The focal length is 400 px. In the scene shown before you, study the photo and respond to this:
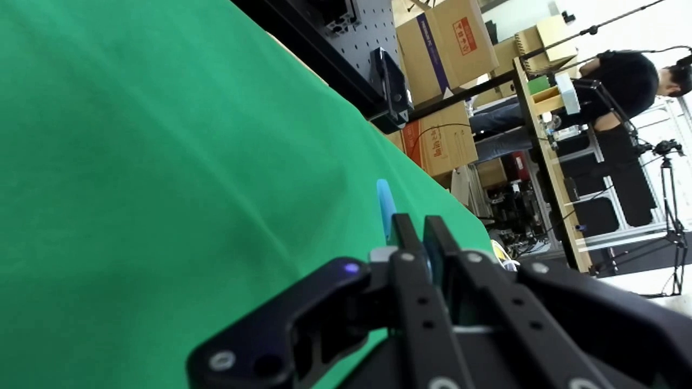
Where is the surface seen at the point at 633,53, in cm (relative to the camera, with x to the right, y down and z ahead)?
(174.1, -87.3, 241.6)

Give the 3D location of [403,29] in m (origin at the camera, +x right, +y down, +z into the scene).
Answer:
(0.390, -1.176, 2.797)

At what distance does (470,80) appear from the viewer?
259.6 cm

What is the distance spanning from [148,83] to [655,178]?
355.4cm

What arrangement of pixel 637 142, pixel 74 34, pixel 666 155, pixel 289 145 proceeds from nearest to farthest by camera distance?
pixel 74 34
pixel 289 145
pixel 666 155
pixel 637 142

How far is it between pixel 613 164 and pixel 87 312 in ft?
11.68

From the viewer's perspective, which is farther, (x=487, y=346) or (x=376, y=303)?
(x=376, y=303)

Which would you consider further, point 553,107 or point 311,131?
point 553,107

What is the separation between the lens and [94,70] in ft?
0.64

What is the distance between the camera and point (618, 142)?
117.73 inches

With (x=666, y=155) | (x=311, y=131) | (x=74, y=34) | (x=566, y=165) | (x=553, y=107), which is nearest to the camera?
(x=74, y=34)

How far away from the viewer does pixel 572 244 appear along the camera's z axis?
198.1 cm

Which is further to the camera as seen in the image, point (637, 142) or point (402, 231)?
point (637, 142)

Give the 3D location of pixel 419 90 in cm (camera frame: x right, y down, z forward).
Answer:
(50.0, -73.6, 275.1)

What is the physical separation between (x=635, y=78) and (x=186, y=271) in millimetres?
2896

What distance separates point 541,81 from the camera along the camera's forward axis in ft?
7.86

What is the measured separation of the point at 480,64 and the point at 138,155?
268.8cm

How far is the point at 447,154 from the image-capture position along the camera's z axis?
247.1 cm

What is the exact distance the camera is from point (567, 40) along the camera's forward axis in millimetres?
3388

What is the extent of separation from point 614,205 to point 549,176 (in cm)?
128.5

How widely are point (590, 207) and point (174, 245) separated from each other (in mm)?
3485

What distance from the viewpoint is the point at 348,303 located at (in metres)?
0.12

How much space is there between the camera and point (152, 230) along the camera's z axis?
194mm
